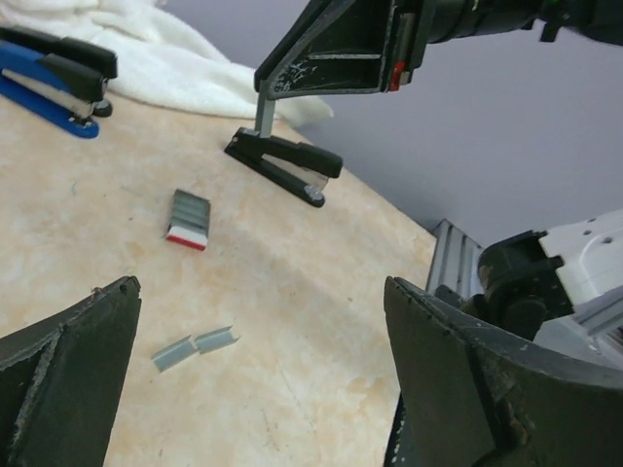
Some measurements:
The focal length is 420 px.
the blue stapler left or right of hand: left
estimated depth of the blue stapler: 409 millimetres
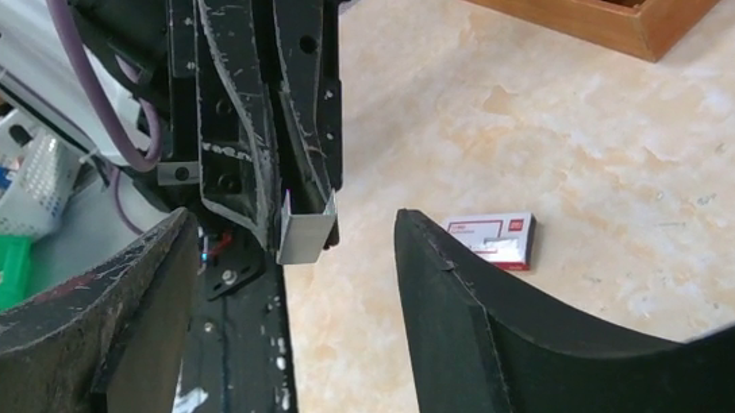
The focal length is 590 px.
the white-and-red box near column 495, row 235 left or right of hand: right
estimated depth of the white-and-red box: 409 millimetres
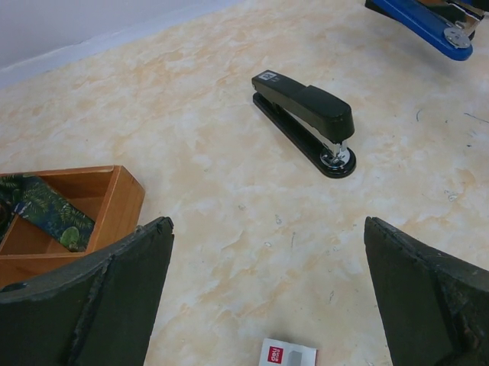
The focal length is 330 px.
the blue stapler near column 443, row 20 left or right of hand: right
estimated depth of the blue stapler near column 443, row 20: 321 millimetres
